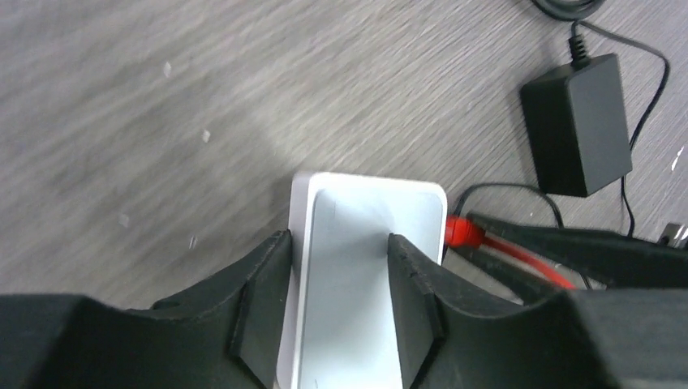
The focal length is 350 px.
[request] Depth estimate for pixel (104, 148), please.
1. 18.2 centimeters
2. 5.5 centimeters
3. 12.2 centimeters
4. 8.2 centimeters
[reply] 3
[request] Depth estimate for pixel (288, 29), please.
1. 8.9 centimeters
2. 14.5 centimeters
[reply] 2
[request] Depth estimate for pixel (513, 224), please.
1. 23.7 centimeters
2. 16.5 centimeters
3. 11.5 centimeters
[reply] 2
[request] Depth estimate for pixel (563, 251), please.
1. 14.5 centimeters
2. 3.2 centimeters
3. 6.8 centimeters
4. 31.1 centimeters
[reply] 1
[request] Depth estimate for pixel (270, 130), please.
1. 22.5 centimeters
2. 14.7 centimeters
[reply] 2
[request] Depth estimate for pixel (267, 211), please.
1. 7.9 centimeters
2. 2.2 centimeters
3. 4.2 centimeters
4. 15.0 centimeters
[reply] 4
